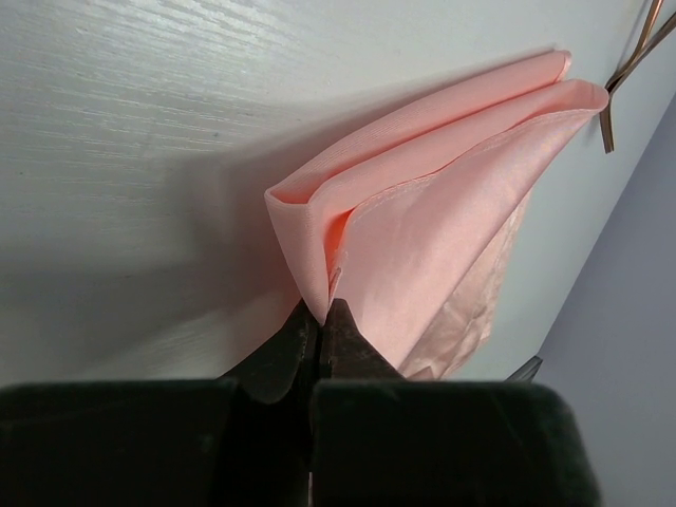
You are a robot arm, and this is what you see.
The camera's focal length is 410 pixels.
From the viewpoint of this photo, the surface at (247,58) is 4 in away.
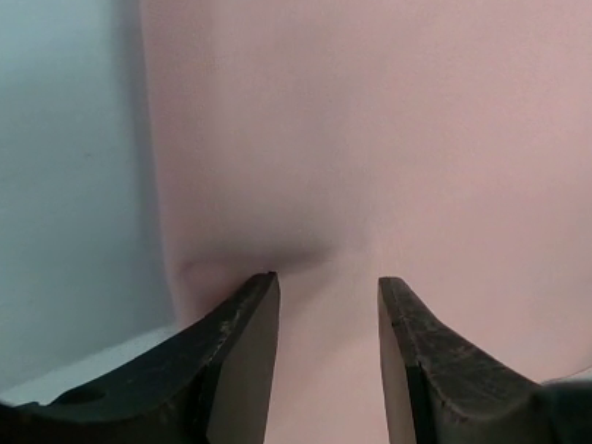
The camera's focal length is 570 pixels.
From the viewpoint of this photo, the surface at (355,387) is 7 in away.
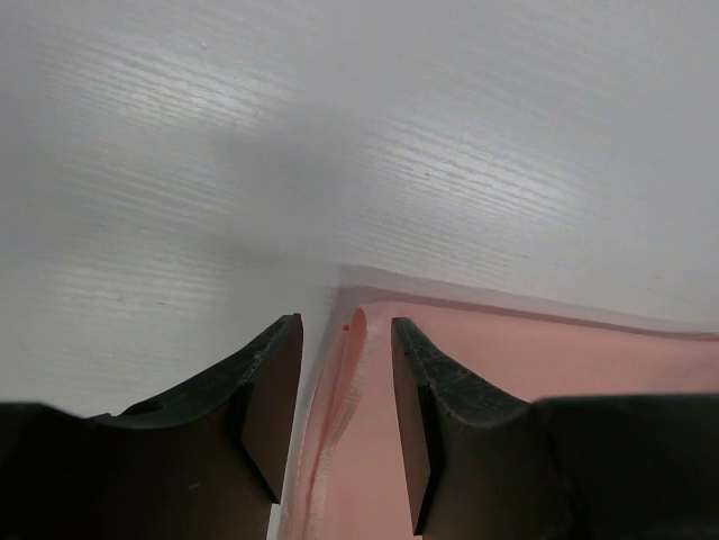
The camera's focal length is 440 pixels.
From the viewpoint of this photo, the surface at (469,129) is 8 in away.
